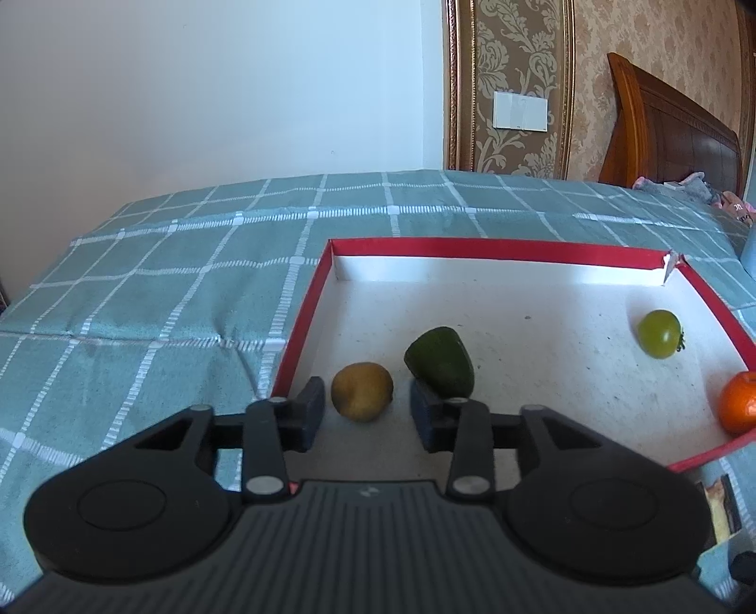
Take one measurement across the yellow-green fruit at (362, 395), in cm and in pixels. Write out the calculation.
True size ~ 2.8 cm
Opposite edges: (362, 362), (362, 421)
Apparent size = 421 - 362 = 59 px
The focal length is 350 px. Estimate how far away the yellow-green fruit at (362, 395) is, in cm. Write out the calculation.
Distance = focal length * true size / apparent size = 350 * 2.8 / 59 = 16.6 cm
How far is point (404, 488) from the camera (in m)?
0.061
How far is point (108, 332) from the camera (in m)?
0.223
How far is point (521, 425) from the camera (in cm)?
8.7
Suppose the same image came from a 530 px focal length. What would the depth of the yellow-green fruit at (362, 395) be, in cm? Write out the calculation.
Distance = focal length * true size / apparent size = 530 * 2.8 / 59 = 25.2 cm
